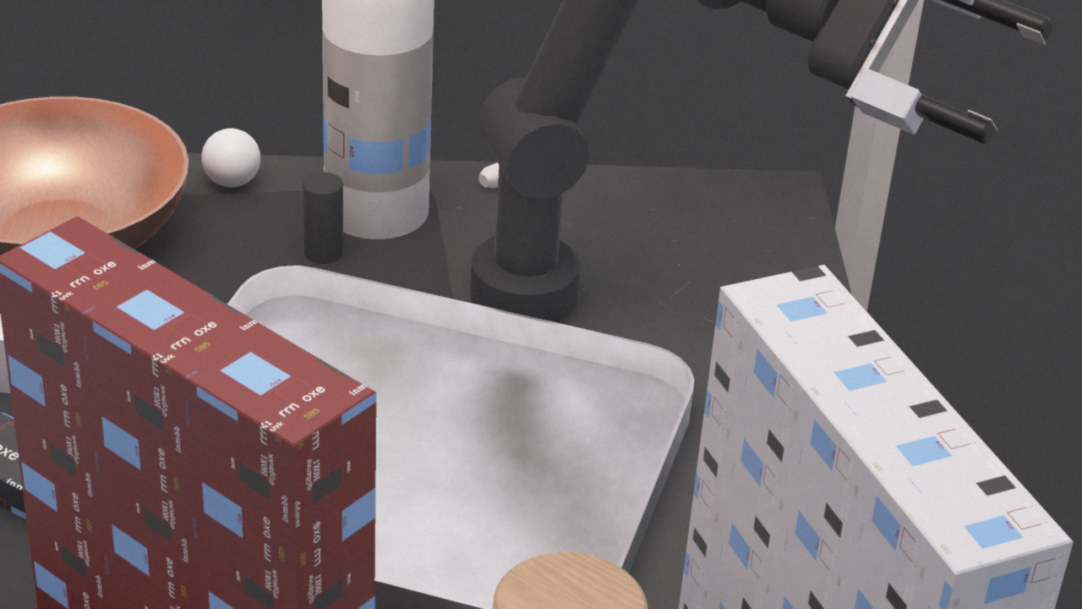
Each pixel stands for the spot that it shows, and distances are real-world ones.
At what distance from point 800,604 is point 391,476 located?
396 mm

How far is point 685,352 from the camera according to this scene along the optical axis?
138.5cm

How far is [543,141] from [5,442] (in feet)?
1.25

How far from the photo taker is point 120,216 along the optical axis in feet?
4.82

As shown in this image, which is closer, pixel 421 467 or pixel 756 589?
pixel 756 589

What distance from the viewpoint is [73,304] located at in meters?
0.94

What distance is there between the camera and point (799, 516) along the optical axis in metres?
0.91

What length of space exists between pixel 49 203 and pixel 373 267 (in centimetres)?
24.3

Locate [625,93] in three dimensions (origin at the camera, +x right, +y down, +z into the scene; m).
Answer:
(0.142, -0.357, 3.481)

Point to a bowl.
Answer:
[86,168]

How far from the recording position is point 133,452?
3.164 feet

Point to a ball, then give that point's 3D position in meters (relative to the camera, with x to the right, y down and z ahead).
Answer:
(231,157), at (-0.224, -0.106, 1.487)

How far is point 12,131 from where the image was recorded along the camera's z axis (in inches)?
58.74

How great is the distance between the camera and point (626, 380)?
4.433 feet

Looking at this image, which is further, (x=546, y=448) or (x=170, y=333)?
(x=546, y=448)

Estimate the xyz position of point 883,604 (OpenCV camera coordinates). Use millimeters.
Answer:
(142, 124, 853)

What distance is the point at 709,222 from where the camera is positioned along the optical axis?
1.51 m

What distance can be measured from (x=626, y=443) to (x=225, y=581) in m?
0.40

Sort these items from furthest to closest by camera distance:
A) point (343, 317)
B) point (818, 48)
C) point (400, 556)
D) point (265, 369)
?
point (818, 48), point (343, 317), point (400, 556), point (265, 369)
